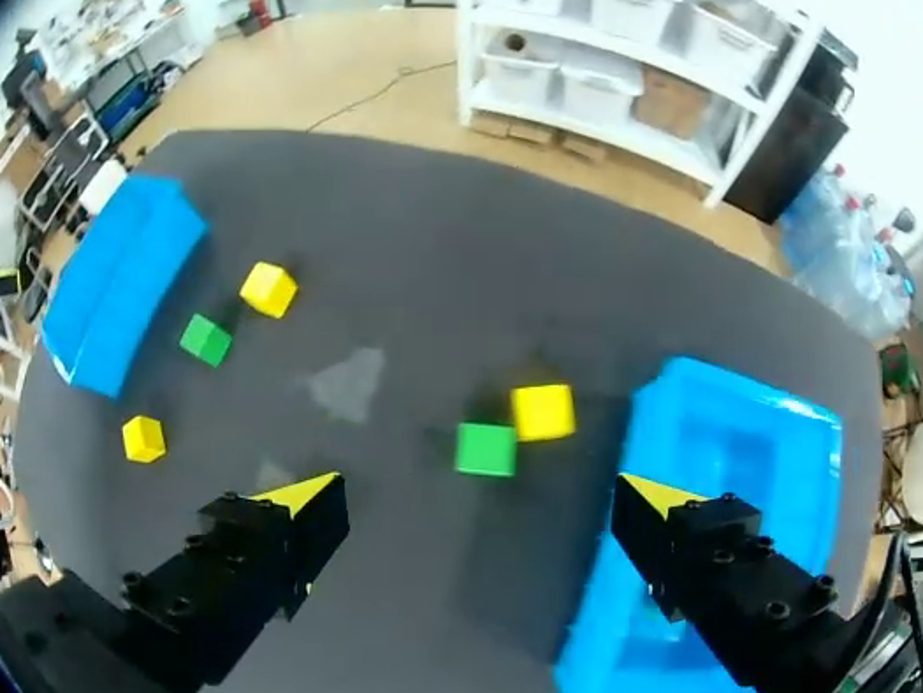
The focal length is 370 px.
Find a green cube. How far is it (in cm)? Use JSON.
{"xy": [487, 445], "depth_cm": 21.4}
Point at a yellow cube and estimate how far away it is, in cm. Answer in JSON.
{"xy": [268, 291], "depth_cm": 24.7}
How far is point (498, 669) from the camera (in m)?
0.184
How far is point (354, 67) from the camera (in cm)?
162.5
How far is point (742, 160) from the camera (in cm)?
106.7
